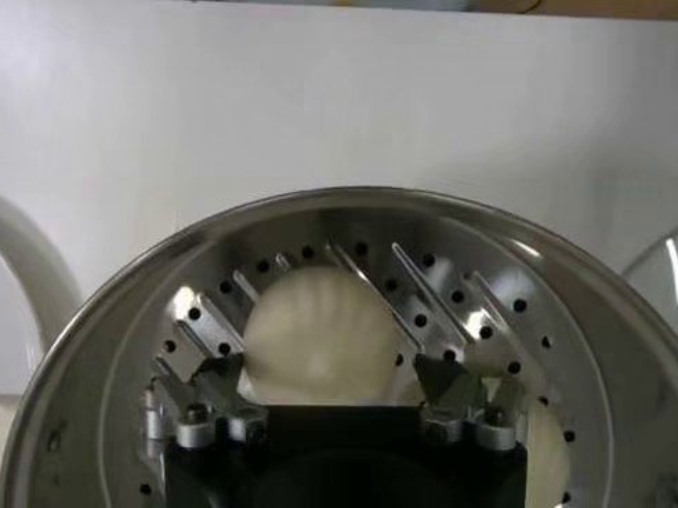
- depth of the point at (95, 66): 14.2 inches
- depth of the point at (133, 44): 14.2 inches
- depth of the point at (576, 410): 10.0 inches
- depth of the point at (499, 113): 15.0 inches
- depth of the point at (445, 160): 15.1 inches
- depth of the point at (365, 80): 14.7 inches
